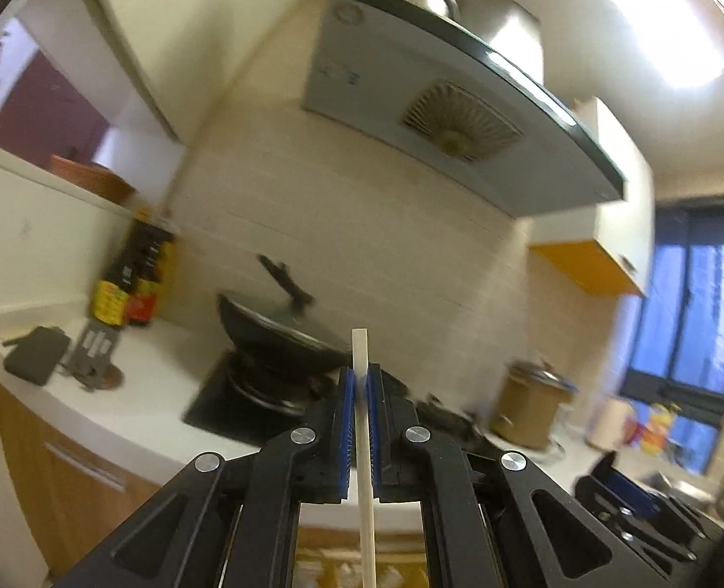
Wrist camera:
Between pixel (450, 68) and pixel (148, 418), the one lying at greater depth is pixel (450, 68).
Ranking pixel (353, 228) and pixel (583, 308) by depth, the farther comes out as pixel (583, 308).
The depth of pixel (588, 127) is 86 cm.
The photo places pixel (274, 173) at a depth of 83 cm.
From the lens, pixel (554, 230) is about 96 cm away.
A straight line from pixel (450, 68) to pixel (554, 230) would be 73 cm long.
